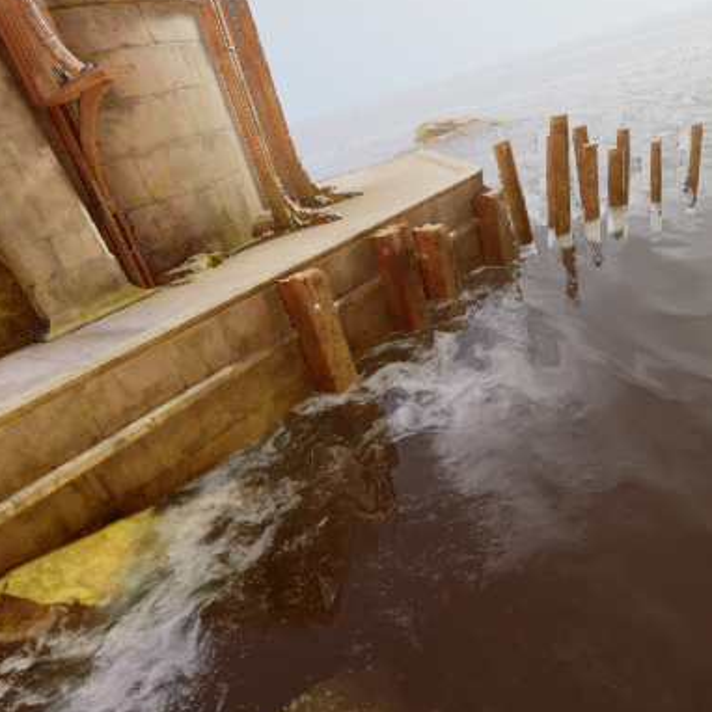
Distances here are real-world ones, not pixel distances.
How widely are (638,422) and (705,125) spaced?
20.4 metres

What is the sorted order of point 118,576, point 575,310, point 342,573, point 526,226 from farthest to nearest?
point 526,226 > point 575,310 > point 342,573 > point 118,576

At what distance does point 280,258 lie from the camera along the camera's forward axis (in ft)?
26.6

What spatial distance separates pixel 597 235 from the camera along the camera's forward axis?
10642 mm

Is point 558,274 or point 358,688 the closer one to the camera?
point 358,688

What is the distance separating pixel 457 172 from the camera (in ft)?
35.2

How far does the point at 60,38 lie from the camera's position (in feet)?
25.0

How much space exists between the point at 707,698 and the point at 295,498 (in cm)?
449

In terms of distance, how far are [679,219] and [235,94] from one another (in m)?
9.53

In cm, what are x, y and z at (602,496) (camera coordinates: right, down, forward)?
(246, 140, 559)

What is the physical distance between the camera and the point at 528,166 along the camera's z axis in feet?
80.7

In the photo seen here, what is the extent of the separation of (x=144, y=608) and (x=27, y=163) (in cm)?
531

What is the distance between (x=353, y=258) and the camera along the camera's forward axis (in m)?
8.16

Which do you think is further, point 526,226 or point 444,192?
point 526,226

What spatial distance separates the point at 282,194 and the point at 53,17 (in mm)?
3366

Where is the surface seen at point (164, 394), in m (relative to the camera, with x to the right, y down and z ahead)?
(-1.92, 0.43, 6.28)

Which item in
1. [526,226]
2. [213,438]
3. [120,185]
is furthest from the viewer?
[526,226]

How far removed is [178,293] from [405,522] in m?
4.08

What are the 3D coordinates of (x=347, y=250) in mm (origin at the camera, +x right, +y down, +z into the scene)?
(-72, -1322, 8084)

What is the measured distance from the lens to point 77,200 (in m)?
7.92

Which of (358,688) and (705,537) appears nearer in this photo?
(358,688)

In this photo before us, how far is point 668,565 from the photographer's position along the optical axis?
15.0 ft

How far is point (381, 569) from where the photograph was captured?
221 inches
